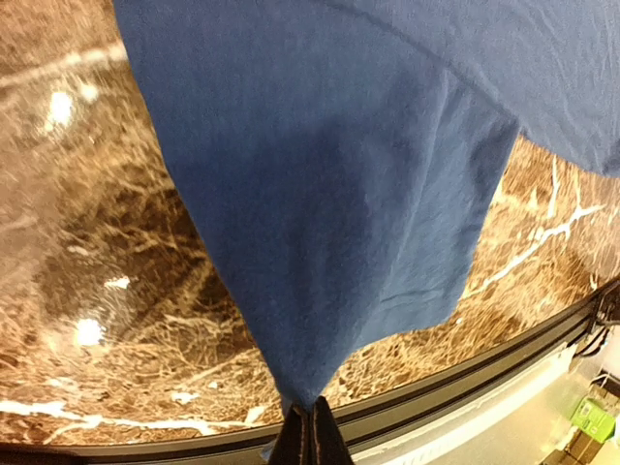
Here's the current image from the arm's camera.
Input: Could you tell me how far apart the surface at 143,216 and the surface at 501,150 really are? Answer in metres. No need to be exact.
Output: Approximately 0.19 metres.
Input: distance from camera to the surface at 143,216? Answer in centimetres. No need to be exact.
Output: 12 centimetres, roughly.
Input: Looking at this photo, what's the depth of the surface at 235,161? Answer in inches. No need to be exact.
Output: It's roughly 5 inches from the lens.
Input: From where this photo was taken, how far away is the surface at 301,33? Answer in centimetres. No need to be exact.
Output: That's 12 centimetres.
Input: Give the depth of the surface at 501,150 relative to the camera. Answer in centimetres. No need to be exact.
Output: Somewhere near 17 centimetres.
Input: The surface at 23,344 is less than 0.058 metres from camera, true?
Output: No.
